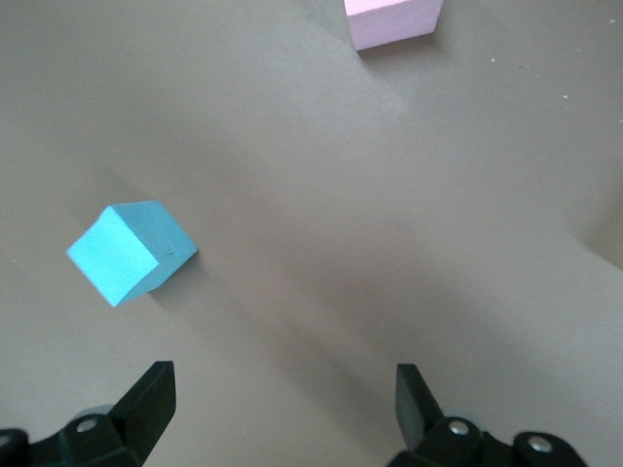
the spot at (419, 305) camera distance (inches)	12.4
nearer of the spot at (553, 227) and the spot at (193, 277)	spot at (553, 227)
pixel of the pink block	(389, 18)
